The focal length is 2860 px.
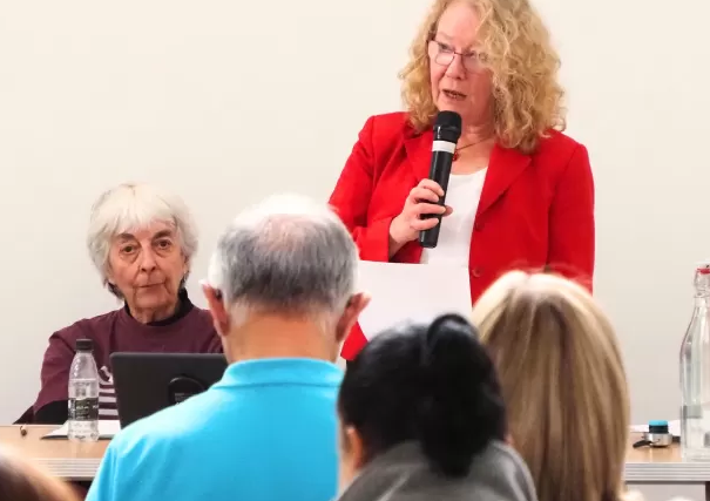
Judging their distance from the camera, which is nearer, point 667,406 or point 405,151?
point 405,151

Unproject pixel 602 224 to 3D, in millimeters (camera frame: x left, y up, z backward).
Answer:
(-776, 81, -8980)

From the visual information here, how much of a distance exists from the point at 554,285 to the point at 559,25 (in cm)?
564

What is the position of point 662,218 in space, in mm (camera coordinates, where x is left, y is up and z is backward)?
(-961, 99, -8950)

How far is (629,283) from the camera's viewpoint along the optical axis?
897 cm

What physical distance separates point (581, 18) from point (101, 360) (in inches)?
83.1

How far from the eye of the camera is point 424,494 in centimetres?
241

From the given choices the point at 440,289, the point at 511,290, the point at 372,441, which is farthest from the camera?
the point at 440,289

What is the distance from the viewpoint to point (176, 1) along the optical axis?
9.11 metres

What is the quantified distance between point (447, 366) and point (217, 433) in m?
1.24

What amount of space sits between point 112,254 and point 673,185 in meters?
2.05

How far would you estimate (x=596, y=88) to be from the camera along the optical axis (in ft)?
29.3

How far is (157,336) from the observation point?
767cm

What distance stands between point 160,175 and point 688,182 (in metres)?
1.68

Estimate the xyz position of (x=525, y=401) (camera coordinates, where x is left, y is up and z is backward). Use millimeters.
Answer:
(-191, -170, -3206)

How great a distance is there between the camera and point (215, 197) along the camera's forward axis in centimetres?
911

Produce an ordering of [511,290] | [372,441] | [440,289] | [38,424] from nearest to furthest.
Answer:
[372,441] < [511,290] < [440,289] < [38,424]

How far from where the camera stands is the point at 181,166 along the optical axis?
913cm

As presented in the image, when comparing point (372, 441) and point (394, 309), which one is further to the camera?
point (394, 309)

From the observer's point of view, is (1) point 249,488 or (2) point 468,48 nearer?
(1) point 249,488

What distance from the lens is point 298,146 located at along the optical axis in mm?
9065

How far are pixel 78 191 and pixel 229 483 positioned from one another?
18.6 ft

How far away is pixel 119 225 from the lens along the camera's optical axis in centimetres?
770
